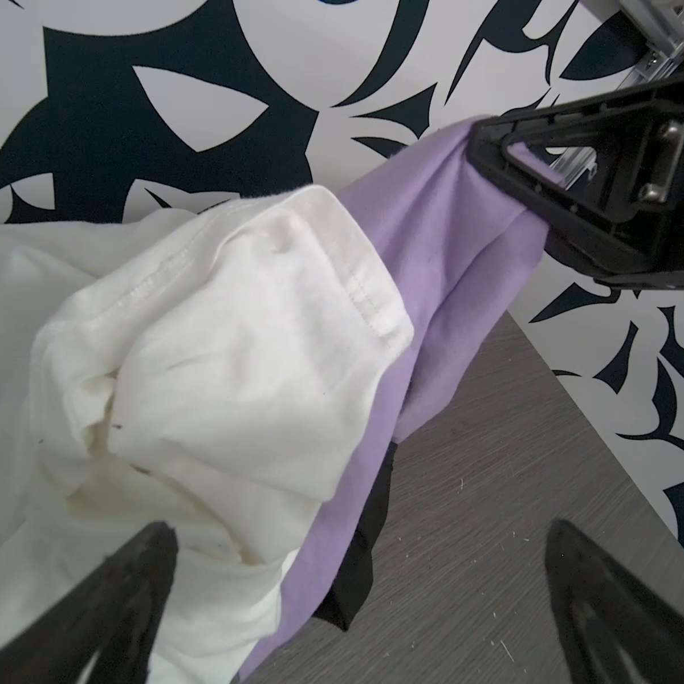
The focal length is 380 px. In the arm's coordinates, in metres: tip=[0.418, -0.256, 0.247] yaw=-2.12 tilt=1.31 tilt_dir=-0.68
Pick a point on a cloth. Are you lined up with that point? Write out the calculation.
Cloth: pixel (456, 238)
Spot straight below the gripper: (185, 677)
Offset right in the image ≈ 0.035 m
Offset up in the image ≈ 0.111 m
Image right, in the arm's axes = (cos(yaw), sin(yaw)) = (cos(-2.12), sin(-2.12)) = (-0.522, -0.853)
Image up, in the arm's axes = (-sin(yaw), cos(yaw)) = (0.853, -0.522)
Move = offset right * image right + offset up * image up = 0.035 * (-0.522, -0.853) + 0.111 * (0.853, -0.522) = (0.076, -0.088) m
Target = tip + move = (0.418, -0.256) + (0.076, -0.088) = (0.494, -0.344) m
Distance to move = sqrt(0.076^2 + (-0.088)^2) = 0.116 m
Lined up (within 0.02 m)? 0.116 >= 0.02, so no
